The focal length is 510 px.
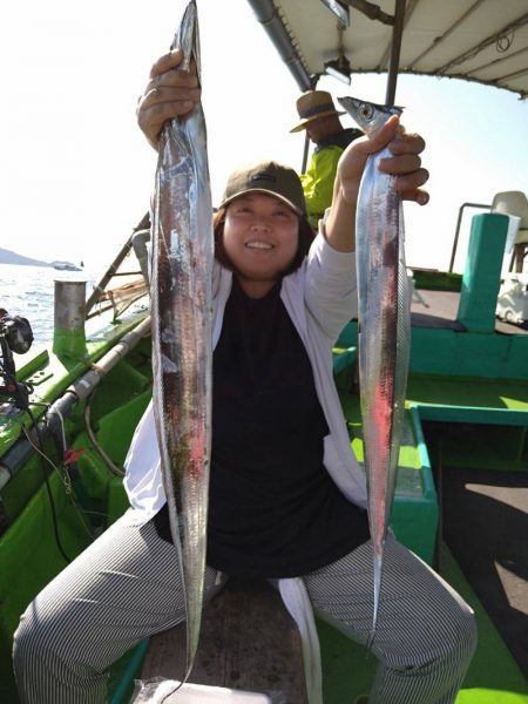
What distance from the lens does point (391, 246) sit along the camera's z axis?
1.25m

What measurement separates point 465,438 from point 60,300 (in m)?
4.05

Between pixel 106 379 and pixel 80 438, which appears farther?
pixel 106 379

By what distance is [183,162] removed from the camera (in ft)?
3.57

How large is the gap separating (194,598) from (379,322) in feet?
2.73

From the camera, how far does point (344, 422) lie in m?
2.04

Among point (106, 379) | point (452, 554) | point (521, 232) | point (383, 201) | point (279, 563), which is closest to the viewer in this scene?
point (383, 201)

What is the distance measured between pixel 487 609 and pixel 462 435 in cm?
244

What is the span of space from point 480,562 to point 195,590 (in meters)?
2.88

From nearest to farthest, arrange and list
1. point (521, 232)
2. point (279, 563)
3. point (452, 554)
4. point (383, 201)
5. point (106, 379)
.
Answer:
point (383, 201) → point (279, 563) → point (452, 554) → point (106, 379) → point (521, 232)

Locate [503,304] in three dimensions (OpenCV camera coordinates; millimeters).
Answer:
(3086, -611, 6531)

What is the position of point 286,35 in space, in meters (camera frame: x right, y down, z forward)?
(0.26, -3.58, 5.75)

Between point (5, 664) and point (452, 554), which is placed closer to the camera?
point (5, 664)

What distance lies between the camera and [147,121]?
1.20 meters

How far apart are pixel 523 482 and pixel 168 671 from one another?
12.2 feet

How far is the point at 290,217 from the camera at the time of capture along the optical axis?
1.98 metres

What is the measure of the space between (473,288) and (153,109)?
442 cm

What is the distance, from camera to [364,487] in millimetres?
2020

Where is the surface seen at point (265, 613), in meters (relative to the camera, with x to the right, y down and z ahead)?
(0.01, 1.02, 1.99)

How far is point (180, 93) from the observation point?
1.13m

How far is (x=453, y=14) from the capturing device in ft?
18.1

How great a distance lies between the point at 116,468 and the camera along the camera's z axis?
10.1ft

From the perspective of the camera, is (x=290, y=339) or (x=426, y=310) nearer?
(x=290, y=339)
